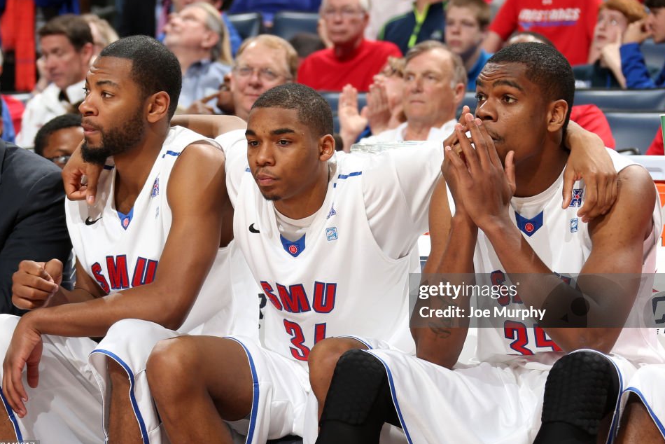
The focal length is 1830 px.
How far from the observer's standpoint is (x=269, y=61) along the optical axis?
9.99 metres

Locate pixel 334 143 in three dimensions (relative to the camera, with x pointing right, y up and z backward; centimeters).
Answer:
(1, 24, -568)

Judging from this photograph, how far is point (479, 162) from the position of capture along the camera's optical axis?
500 cm

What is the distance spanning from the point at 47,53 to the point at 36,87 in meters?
1.68

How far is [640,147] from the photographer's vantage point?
876 centimetres

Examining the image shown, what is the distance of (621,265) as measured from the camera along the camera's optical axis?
192 inches

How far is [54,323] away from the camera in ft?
17.9

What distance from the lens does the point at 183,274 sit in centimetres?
560

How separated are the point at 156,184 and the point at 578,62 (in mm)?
6790

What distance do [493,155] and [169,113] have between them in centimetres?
161

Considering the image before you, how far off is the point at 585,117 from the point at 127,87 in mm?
3020

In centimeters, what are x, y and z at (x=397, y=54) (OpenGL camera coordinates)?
(45, 115, -1257)

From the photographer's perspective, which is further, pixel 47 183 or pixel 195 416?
pixel 47 183

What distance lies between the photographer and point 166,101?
6213 millimetres

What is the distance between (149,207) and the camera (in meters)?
6.11

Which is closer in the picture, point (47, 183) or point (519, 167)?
point (519, 167)

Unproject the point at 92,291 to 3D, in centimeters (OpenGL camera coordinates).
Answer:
(-83, -24, -636)

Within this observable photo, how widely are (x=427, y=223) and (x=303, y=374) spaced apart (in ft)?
2.11

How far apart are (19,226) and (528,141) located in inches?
80.4

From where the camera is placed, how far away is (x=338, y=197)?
570cm

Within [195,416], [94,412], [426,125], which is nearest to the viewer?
[195,416]

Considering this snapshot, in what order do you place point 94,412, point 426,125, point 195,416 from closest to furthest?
point 195,416
point 94,412
point 426,125
